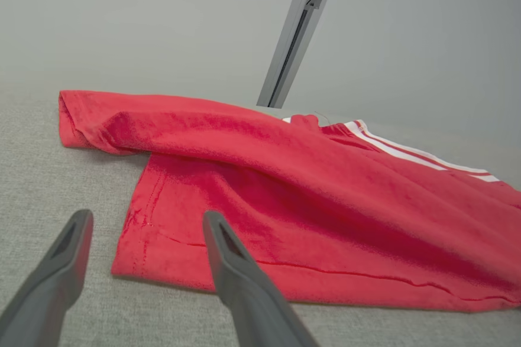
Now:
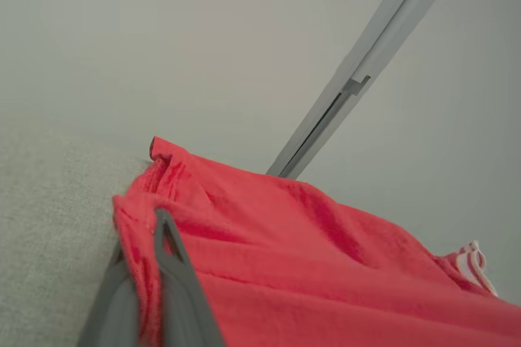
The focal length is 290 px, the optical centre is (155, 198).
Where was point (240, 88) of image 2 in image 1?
[216, 28]
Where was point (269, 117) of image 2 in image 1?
[247, 47]
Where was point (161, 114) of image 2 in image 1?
[157, 69]
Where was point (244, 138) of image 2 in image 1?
[231, 71]
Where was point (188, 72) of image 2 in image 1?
[171, 27]
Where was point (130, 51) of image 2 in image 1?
[120, 22]
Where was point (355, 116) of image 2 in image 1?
[322, 26]
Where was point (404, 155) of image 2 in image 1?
[376, 50]
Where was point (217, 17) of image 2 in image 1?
out of view
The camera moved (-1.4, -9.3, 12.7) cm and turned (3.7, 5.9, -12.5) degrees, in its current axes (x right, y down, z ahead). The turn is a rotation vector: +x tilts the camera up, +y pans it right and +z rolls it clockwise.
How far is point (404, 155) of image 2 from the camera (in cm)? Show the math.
In image 1: (376, 50)
Lens distortion: too large to triangulate
Estimated depth ≈ 54.9 cm
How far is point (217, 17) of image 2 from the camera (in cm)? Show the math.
In image 1: out of view, so can't triangulate
Estimated depth ≈ 45.3 cm
